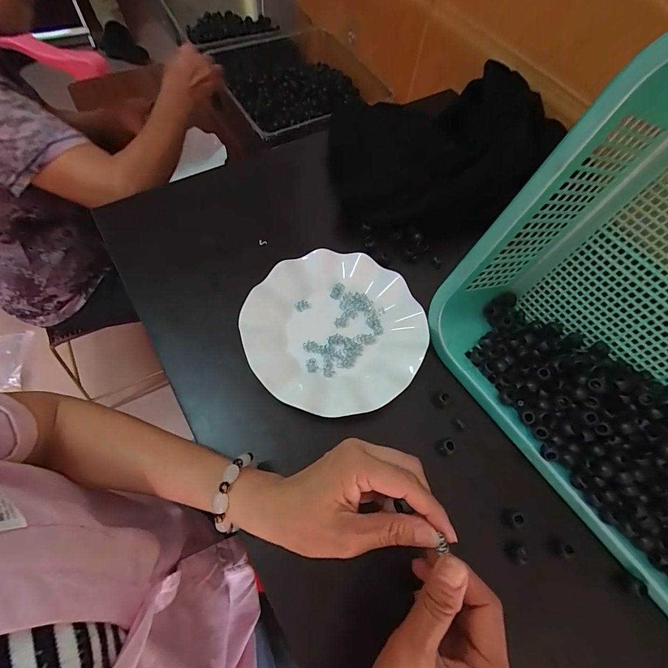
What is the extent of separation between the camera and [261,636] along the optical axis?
0.408 metres

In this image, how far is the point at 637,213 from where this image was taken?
291 mm

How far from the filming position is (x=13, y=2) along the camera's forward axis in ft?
1.654

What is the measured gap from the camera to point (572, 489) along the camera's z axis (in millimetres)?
313

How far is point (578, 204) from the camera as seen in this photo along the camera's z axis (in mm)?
294

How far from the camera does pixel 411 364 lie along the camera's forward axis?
347 millimetres

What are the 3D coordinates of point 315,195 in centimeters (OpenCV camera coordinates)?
(-2.4, -18.3, 45.8)

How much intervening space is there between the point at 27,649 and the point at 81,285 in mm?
683

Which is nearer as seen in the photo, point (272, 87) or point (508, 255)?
point (508, 255)

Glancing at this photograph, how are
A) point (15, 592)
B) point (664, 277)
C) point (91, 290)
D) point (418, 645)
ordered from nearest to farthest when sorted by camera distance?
point (15, 592)
point (418, 645)
point (664, 277)
point (91, 290)

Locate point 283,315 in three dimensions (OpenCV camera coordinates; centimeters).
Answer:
(-5.5, -2.0, 37.5)

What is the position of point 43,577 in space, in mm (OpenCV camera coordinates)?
(-144, 120, 172)

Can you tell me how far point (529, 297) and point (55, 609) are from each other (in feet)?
1.436

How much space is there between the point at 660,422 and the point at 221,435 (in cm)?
39.2

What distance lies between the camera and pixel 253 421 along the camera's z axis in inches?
13.32

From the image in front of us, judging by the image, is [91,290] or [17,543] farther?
[91,290]

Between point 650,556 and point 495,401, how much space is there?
0.165 meters

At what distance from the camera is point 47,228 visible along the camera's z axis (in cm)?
61.0

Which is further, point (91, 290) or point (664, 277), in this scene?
point (91, 290)

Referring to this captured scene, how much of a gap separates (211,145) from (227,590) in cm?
78.9

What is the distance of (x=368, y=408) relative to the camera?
12.87 inches

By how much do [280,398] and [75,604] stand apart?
18.7cm

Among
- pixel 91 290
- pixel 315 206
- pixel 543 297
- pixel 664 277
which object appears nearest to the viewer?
pixel 664 277
